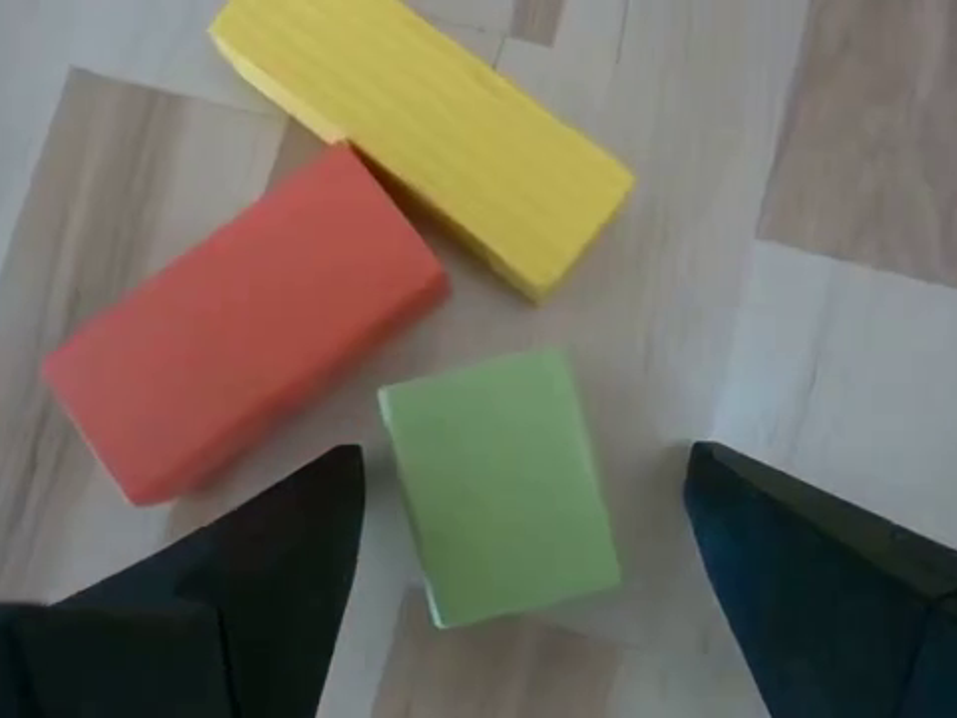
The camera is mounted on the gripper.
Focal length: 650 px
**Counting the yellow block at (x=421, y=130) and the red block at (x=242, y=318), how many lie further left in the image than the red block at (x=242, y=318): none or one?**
None

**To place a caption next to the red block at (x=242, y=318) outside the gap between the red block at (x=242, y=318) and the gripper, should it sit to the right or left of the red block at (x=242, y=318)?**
Left

